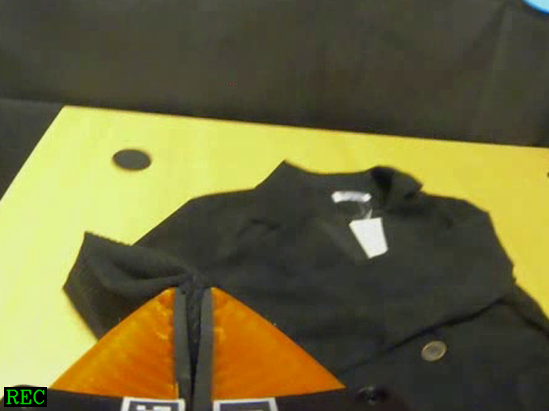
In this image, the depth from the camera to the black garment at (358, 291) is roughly 38.4 cm.
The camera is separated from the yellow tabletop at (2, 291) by 28.3 cm.
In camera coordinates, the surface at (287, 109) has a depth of 69.3 cm.
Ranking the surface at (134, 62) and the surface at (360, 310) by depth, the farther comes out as the surface at (134, 62).
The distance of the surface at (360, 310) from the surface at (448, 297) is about 10.5 cm.
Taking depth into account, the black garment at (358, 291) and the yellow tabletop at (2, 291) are 33.6 cm apart.
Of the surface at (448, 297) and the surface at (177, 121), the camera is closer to the surface at (448, 297).
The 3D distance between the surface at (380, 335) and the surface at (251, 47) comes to 51.9 cm.
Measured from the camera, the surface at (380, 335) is 34.2 cm away.
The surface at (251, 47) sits 59.1 cm from the camera.
